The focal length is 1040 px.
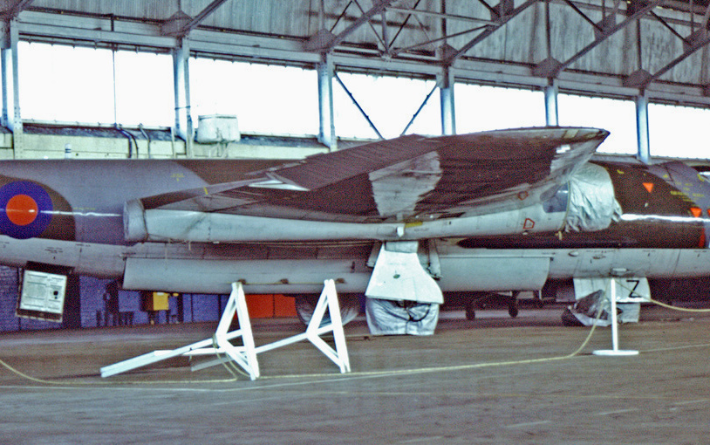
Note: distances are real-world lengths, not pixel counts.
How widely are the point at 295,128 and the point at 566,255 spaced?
1288 centimetres

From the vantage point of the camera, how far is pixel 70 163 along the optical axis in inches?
654

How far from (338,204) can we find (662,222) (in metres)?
6.65

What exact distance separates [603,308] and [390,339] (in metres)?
4.34

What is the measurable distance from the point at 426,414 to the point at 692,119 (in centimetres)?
3333

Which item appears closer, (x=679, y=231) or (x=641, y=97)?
(x=679, y=231)

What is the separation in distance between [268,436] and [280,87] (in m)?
23.2

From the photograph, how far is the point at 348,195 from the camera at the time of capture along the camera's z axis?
15.1 m

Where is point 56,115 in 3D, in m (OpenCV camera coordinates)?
(-7.61, -2.73, 25.85)

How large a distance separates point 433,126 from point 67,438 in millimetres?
26165

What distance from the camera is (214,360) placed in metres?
12.8

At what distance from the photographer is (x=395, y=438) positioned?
704 cm

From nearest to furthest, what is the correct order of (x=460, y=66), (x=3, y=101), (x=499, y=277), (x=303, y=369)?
(x=303, y=369) → (x=499, y=277) → (x=3, y=101) → (x=460, y=66)

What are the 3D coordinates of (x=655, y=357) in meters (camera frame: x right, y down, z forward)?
(3.64, 1.64, 13.05)

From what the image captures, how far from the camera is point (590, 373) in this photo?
11.2 meters

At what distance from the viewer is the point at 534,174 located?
1475 cm

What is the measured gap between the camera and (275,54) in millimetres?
29138

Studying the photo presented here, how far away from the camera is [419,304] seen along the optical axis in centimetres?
1799

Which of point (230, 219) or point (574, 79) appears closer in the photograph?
point (230, 219)

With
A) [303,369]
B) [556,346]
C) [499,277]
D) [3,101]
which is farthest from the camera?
[3,101]

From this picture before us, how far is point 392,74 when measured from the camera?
3175 cm

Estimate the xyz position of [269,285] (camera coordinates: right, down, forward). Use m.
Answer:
(-1.41, 1.04, 16.95)

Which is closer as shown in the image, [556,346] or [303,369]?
[303,369]
